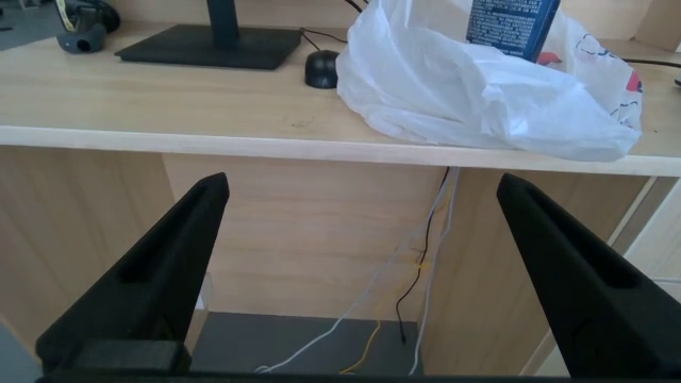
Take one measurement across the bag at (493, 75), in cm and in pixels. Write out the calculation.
Actual size ≈ 28.2 cm
Opposite edges: (338, 59), (641, 92)
Size in pixels = √((641 − 338)² + (92 − 59)²) = 305 px
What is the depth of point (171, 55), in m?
0.458
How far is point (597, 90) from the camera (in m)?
0.315
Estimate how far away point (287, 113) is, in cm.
34.6
